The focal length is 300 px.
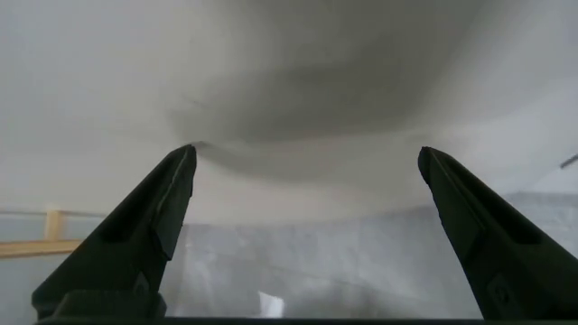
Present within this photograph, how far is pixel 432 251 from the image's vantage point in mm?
609

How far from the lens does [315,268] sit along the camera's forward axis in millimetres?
733

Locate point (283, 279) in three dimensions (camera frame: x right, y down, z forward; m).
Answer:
(-0.011, 0.309, 0.775)

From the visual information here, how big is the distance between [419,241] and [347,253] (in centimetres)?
16.5

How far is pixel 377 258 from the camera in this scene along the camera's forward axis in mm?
661

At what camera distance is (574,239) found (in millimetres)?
494

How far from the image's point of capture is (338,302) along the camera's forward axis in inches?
26.80

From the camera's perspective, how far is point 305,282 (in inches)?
29.05

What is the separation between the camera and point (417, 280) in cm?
60.8

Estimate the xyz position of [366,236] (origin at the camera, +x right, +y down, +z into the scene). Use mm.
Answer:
(183, 174, 683)

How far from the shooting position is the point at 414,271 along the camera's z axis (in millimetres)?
615

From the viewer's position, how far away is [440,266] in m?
0.594

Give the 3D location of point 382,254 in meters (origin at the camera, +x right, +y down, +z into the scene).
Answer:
(0.213, 0.206, 0.658)
